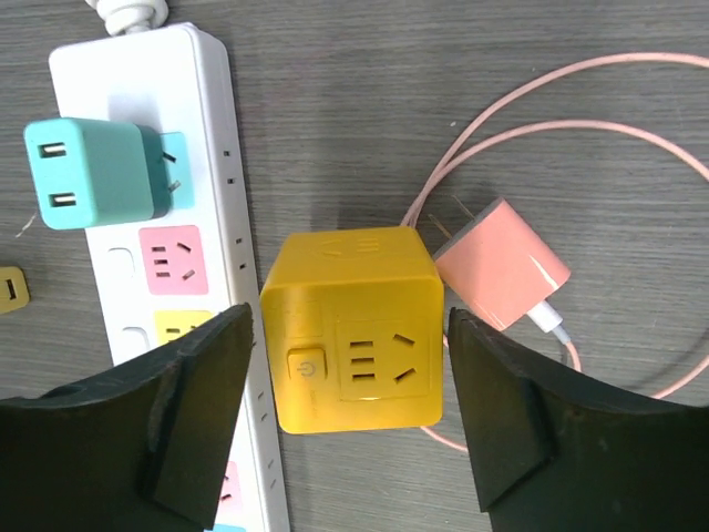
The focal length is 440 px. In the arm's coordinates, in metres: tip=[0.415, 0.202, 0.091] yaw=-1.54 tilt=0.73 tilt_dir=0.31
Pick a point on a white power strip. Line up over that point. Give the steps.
White power strip: at (163, 80)
Spot straight below the gripper: (348, 317)
Offset right in the image: about -0.093 m
Offset up in the image: about 0.089 m
Image right, in the arm's axes = (cos(yaw), sin(yaw)) = (cos(-1.54), sin(-1.54)) = (0.031, -1.000)
Image up, in the arm's axes = (-sin(yaw), cos(yaw)) = (1.000, 0.031)
Move = offset right * image right + offset up * image up = -0.093 * (0.031, -1.000) + 0.089 * (1.000, 0.031) = (0.086, 0.096) m
Goal = tip + move = (0.415, 0.202) + (0.086, 0.096) = (0.501, 0.298) m
Length of the move = sqrt(0.086^2 + 0.096^2) = 0.129 m
Already lined up (within 0.02 m)? 0.129 >= 0.02, so no
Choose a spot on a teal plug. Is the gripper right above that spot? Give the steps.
Teal plug: at (94, 177)
Spot straight below the gripper: (348, 317)
Offset right in the image: about -0.096 m
Offset up in the image: about 0.047 m
Image right, in the arm's axes = (cos(yaw), sin(yaw)) = (cos(-1.54), sin(-1.54)) = (0.031, -1.000)
Image up, in the arm's axes = (-sin(yaw), cos(yaw)) = (1.000, 0.031)
Move = offset right * image right + offset up * image up = -0.096 * (0.031, -1.000) + 0.047 * (1.000, 0.031) = (0.044, 0.097) m
Goal = tip + move = (0.415, 0.202) + (0.044, 0.097) = (0.459, 0.299) m
Length of the move = sqrt(0.044^2 + 0.097^2) = 0.107 m
Lined up (within 0.02 m)? 0.107 >= 0.02, so no
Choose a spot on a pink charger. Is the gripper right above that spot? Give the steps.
Pink charger: at (495, 263)
Spot straight below the gripper: (348, 317)
Offset right in the image: about 0.051 m
Offset up in the image: about 0.013 m
Image right, in the arm's axes = (cos(yaw), sin(yaw)) = (cos(-1.54), sin(-1.54)) = (0.031, -1.000)
Image up, in the arm's axes = (-sin(yaw), cos(yaw)) = (1.000, 0.031)
Move = offset right * image right + offset up * image up = 0.051 * (0.031, -1.000) + 0.013 * (1.000, 0.031) = (0.015, -0.051) m
Goal = tip + move = (0.415, 0.202) + (0.015, -0.051) = (0.430, 0.151) m
Length of the move = sqrt(0.015^2 + (-0.051)^2) = 0.053 m
Lined up (within 0.02 m)? 0.053 >= 0.02, so no
